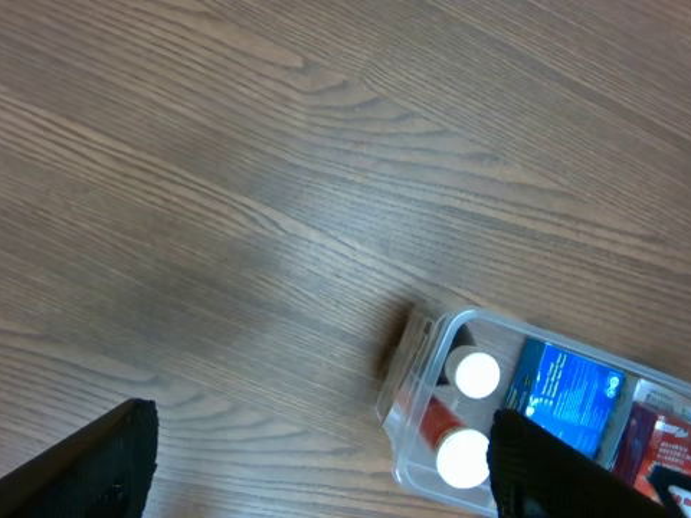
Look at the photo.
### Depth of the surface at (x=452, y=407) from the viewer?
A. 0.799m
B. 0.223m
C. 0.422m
C. 0.422m

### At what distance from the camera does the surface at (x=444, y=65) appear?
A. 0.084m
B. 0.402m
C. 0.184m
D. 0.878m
B. 0.402m

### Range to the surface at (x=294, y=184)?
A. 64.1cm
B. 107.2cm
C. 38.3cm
C. 38.3cm

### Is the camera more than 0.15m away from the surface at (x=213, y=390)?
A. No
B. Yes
B. Yes

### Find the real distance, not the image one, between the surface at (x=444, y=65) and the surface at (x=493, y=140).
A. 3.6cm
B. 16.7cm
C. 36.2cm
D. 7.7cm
D. 7.7cm

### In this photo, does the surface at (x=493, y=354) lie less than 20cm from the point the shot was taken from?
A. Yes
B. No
B. No

